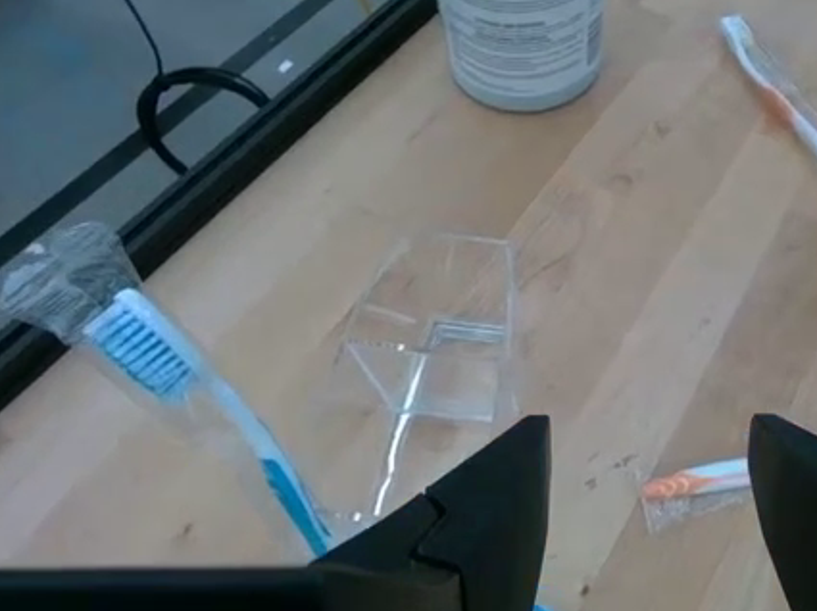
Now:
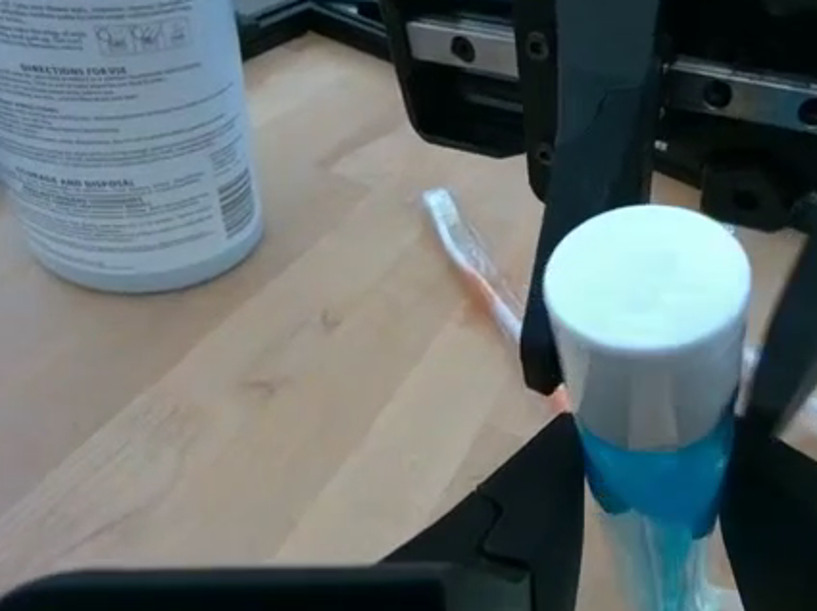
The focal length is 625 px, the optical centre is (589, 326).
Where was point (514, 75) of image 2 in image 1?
out of view
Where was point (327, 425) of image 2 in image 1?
[674, 206]
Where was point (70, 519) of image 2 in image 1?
[530, 258]
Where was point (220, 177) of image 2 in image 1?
[591, 15]
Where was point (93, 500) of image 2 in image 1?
[539, 247]
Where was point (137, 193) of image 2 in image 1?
[545, 31]
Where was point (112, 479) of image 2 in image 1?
[546, 235]
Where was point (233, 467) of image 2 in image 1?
[617, 232]
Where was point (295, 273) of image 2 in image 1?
[629, 93]
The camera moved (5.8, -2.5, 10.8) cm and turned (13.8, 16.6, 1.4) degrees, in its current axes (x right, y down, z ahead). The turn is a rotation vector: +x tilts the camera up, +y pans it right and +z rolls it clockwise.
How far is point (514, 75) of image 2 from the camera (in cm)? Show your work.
Same point in image 1: out of view, so can't triangulate
Estimated depth ≈ 14.4 cm
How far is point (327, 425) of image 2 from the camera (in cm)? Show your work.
Same point in image 1: (674, 206)
Lens distortion: small
With the camera's turn undone = (674, 206) rotated by (-13.8, -16.6, -1.4) degrees = (490, 359)
Shift in x = 490 − 327 = 163 px
Pixels from centre = 490 − 589 = -99 px
Depth = (focal length × move right − pixels from centre × move ahead) ÷ shift = (625 × 5.8 − (-99) × 10.8) ÷ 163 = (3625 − (-1069.2)) ÷ 163 = 4694.2 ÷ 163 = 28.8 cm
